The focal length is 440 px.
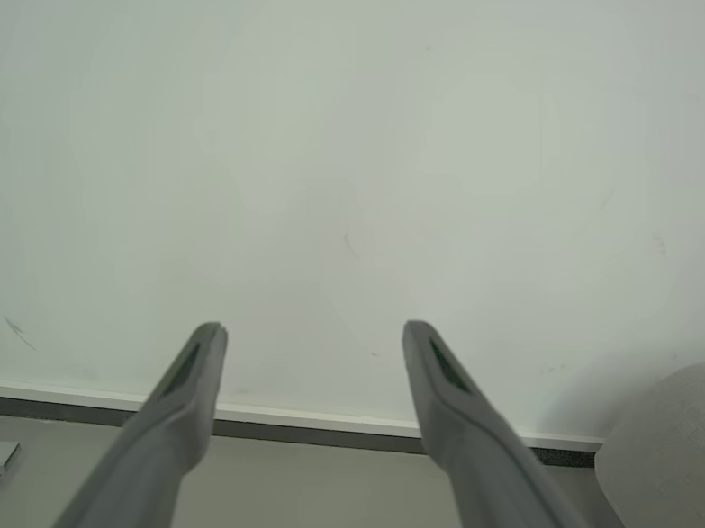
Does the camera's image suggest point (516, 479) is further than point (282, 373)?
No

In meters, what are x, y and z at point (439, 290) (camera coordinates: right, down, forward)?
(0.126, 0.040, 0.655)

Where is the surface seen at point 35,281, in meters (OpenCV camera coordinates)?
(-0.454, 0.024, 0.581)

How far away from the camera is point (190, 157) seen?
0.539 metres

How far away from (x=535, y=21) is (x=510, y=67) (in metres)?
0.050

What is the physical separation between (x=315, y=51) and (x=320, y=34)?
1.8 cm

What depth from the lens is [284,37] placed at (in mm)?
500

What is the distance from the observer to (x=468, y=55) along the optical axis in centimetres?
53.0

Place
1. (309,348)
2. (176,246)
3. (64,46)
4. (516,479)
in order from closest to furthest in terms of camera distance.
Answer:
(516,479)
(64,46)
(176,246)
(309,348)

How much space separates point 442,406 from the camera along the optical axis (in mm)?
79

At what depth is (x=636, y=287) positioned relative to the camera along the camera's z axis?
68.6 centimetres

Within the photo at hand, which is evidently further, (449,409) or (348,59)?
(348,59)

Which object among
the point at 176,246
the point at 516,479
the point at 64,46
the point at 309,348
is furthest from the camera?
the point at 309,348

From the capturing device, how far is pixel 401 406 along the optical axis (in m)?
0.743

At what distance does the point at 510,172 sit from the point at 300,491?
0.557 metres

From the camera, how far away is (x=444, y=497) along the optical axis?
710 mm

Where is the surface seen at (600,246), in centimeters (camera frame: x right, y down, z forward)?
(34.3, -2.4, 65.0)

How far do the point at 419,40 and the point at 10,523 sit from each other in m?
0.803

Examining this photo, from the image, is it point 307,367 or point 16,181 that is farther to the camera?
point 307,367

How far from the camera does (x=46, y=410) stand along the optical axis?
2.173ft

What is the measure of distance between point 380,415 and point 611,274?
41.3cm

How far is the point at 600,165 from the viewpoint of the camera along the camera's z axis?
23.68 inches

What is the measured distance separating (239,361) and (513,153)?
484mm
